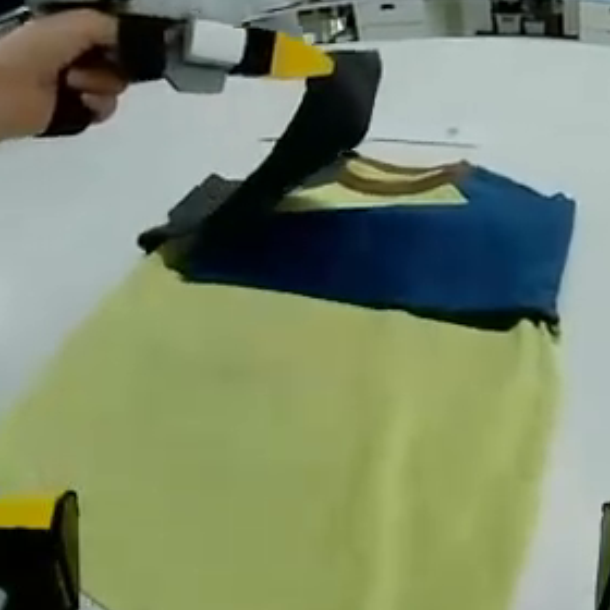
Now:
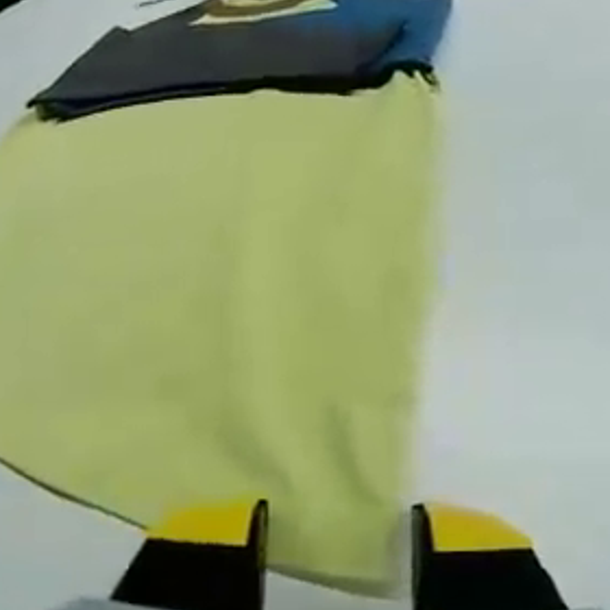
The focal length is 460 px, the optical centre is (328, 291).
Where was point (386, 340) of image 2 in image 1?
[482, 605]
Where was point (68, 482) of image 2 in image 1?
out of view
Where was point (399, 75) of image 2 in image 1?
[526, 322]
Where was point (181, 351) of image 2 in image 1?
[310, 585]
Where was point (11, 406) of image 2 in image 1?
[139, 585]
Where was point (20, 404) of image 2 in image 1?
[149, 586]
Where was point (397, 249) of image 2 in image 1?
[504, 523]
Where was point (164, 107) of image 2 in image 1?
[296, 302]
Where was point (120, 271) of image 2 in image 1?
[254, 490]
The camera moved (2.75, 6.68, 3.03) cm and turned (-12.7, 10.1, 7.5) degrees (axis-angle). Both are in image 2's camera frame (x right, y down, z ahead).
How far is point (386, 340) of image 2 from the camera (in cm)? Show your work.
Same point in image 1: (482, 605)
Lens distortion: too large to triangulate
Estimated depth ≈ 15.0 cm
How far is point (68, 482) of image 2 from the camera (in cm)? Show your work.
Same point in image 1: out of view, so can't triangulate
Estimated depth ≈ 13.6 cm
